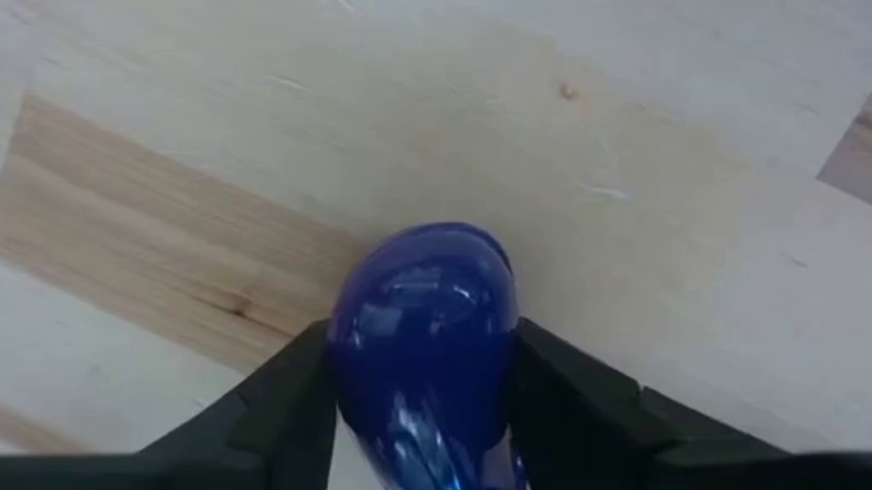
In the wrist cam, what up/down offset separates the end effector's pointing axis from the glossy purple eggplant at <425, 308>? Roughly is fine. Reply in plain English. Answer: In end-effector coordinates, the vertical delta from the gripper's pointing axis to the glossy purple eggplant at <425, 308> is 15 mm up.
